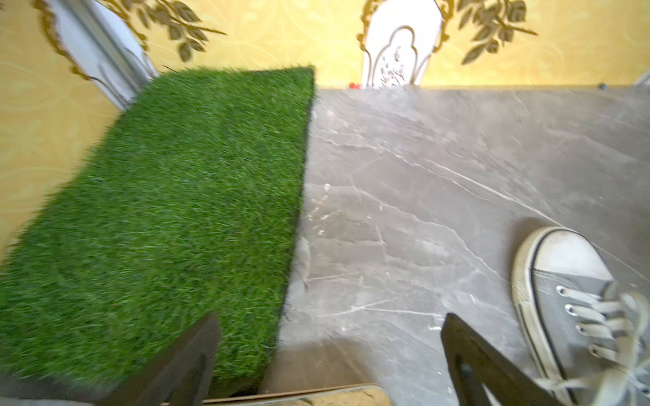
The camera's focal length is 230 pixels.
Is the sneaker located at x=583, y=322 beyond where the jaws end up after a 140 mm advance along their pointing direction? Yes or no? No.
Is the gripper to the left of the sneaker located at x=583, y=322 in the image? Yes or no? Yes.
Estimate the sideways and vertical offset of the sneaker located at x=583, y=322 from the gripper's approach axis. Right 272 mm, down 132 mm.
